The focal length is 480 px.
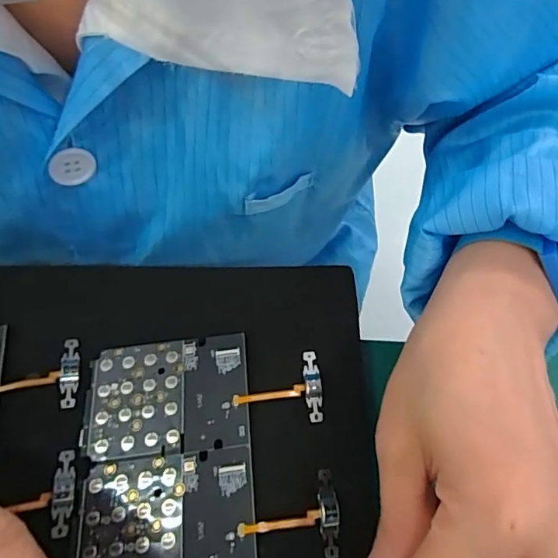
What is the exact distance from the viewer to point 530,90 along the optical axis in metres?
0.243

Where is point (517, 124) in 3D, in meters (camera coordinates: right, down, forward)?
(0.134, -0.087, 0.255)

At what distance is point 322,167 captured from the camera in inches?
10.07

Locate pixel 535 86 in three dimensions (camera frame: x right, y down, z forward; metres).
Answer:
(0.138, -0.104, 0.241)

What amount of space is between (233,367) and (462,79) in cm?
18.2

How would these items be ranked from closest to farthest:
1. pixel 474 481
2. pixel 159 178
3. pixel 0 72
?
1. pixel 474 481
2. pixel 0 72
3. pixel 159 178

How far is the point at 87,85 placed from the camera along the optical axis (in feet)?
0.616

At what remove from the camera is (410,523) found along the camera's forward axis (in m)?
0.176

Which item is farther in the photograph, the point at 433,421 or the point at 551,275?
the point at 551,275

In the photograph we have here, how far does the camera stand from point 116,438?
25.2 centimetres

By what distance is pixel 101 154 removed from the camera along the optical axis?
0.232 m

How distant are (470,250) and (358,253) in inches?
10.18

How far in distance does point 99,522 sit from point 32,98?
187 millimetres

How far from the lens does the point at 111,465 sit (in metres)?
0.248

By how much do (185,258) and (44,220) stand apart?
80mm

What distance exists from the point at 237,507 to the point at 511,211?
0.178 m

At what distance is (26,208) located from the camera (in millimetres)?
247

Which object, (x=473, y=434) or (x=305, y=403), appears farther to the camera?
(x=305, y=403)

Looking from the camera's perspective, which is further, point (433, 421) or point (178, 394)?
point (178, 394)

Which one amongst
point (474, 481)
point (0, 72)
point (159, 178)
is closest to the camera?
point (474, 481)

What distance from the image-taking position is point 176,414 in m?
0.255

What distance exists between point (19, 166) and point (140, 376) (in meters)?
0.117

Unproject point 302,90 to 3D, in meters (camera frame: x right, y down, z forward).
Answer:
(0.010, -0.082, 0.201)
